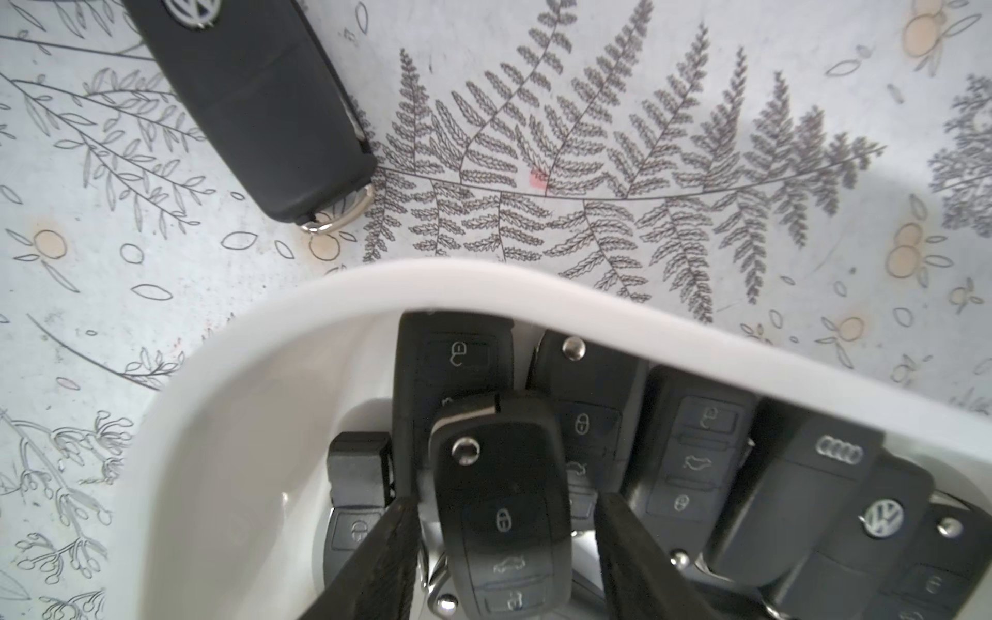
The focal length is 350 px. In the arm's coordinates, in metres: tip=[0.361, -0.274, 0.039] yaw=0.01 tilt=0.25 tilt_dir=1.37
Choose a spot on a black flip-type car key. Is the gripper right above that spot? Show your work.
Black flip-type car key: pixel (497, 455)
Going straight down, the gripper lands at: (502, 509)
Error right in the image ≈ -0.002 m
Error up in the image ≈ 0.020 m
Image right, in the arm's axes = (cos(yaw), sin(yaw)) = (cos(0.01), sin(0.01)) = (1.000, 0.010)
Image up, in the arm's axes = (-sin(yaw), cos(yaw)) = (-0.010, 1.000)
Move = error right × image right + error up × image up = -0.002 × (1.000, 0.010) + 0.020 × (-0.010, 1.000) = (-0.002, 0.020) m
Goal = tip + move = (0.361, -0.274) + (-0.002, 0.020) = (0.359, -0.254) m
Distance to move = √((-0.002)² + 0.020²) = 0.02010 m
Lined up (within 0.02 m)? 0.02010 ≥ 0.02, so no
